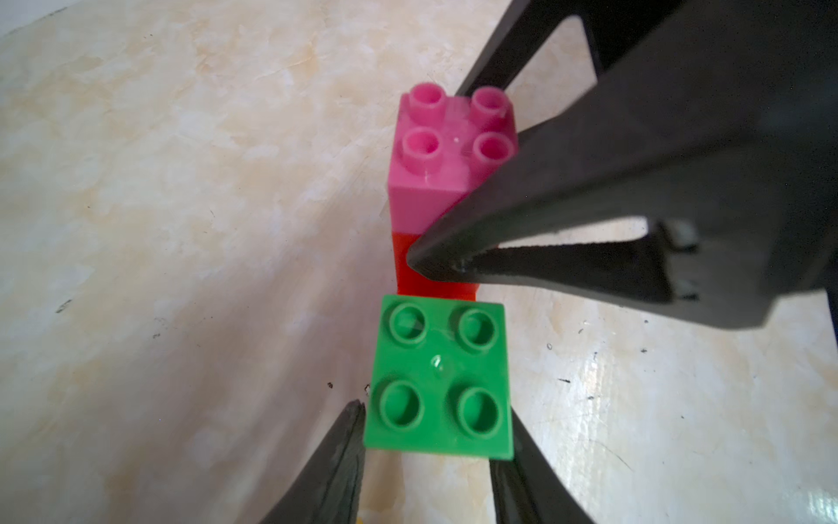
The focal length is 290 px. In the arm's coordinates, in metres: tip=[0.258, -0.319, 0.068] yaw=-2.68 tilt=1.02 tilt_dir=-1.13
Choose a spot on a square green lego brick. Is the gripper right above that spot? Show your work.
Square green lego brick: at (440, 408)
Spot straight below the gripper: (422, 417)
Offset right in the picture ≈ 0.003 m
Offset up in the picture ≈ 0.000 m
Picture right, in the arm's axes = (cos(yaw), sin(yaw)) = (cos(-2.68), sin(-2.68)) = (-0.895, -0.445)
Picture up, in the arm's axes = (-sin(yaw), cos(yaw)) = (0.445, -0.895)
Move = offset right · picture right + offset up · picture up = 0.003 · (-0.895, -0.445) + 0.000 · (0.445, -0.895) = (-0.003, -0.001) m
New position = tip + move = (0.258, -0.319) + (-0.003, -0.001) = (0.255, -0.320) m
Length of the move = √((-0.003)² + (-0.001)²) = 0.003 m
Lined up (within 0.02 m)? 0.003 < 0.02, so yes
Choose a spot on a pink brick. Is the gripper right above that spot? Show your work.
Pink brick: at (455, 140)
Spot straight below the gripper: (422, 417)
Offset right in the picture ≈ 0.007 m
Offset up in the picture ≈ 0.053 m
Picture right, in the arm's axes = (cos(yaw), sin(yaw)) = (cos(-2.68), sin(-2.68)) = (-0.895, -0.445)
Picture up, in the arm's axes = (-sin(yaw), cos(yaw)) = (0.445, -0.895)
Move = offset right · picture right + offset up · picture up = 0.007 · (-0.895, -0.445) + 0.053 · (0.445, -0.895) = (0.017, -0.051) m
New position = tip + move = (0.258, -0.319) + (0.017, -0.051) = (0.275, -0.370) m
Length of the move = √(0.017² + (-0.051)²) = 0.054 m
Lined up (within 0.02 m)? 0.054 ≥ 0.02, so no
